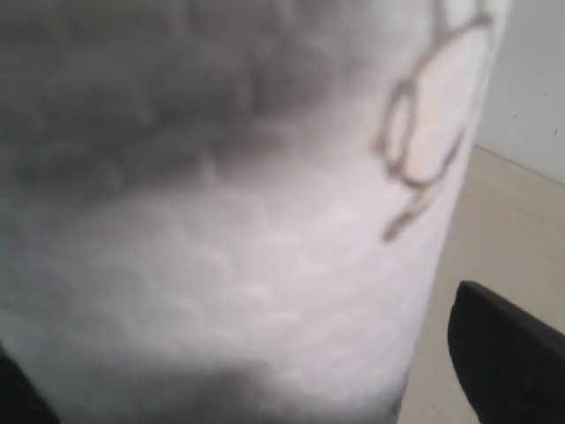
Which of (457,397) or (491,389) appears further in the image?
(457,397)

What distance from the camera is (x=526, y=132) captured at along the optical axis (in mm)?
404

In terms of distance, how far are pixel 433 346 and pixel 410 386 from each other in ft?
0.11

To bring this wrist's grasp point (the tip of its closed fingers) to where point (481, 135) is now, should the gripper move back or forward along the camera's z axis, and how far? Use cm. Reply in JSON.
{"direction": "forward", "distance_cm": 32.2}

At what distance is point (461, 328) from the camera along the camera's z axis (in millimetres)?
115

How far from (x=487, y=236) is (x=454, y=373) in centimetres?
12.9

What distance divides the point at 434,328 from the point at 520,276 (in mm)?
84

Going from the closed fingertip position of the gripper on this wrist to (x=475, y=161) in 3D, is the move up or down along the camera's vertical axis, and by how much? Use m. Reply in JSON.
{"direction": "up", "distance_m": 0.064}

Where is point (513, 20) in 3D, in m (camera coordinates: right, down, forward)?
(0.195, -0.146, 0.370)

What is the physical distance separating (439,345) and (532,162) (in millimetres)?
225

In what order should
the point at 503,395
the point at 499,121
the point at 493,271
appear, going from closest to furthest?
the point at 503,395 → the point at 493,271 → the point at 499,121

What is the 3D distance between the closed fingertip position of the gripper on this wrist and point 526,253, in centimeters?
28.8

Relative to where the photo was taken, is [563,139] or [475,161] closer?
[563,139]

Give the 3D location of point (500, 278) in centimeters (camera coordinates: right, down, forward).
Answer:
(16.0, 6.2, 32.1)

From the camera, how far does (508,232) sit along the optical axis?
35.5 cm

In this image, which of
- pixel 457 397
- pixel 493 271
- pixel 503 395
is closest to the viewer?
pixel 503 395

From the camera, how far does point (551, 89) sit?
36.9 cm

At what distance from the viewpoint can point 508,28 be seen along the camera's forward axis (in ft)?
1.23

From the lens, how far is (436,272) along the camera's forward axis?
33.0 cm

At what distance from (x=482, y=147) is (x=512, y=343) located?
1.292 ft

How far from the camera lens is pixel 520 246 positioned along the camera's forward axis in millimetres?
343

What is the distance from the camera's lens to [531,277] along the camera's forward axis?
0.32m

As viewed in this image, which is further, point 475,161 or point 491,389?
point 475,161

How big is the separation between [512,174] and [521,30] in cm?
12.8

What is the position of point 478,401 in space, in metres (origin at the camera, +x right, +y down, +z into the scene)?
(0.048, 0.051, 0.108)

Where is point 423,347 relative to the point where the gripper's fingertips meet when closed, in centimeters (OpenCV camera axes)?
(9.2, 6.7, 16.3)

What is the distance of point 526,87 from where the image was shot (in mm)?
385
